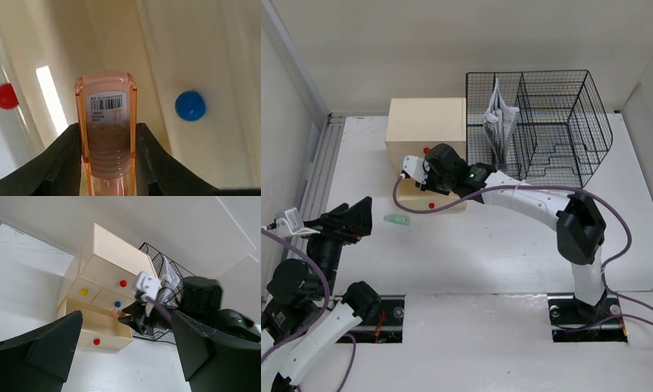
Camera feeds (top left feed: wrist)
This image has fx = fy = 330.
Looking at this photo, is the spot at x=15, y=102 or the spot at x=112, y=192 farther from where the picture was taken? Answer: The spot at x=15, y=102.
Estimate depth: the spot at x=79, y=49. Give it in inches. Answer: 11.2 inches.
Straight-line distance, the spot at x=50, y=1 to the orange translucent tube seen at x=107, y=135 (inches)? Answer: 6.8 inches.
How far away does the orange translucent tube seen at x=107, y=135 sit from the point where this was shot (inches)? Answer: 5.3 inches.
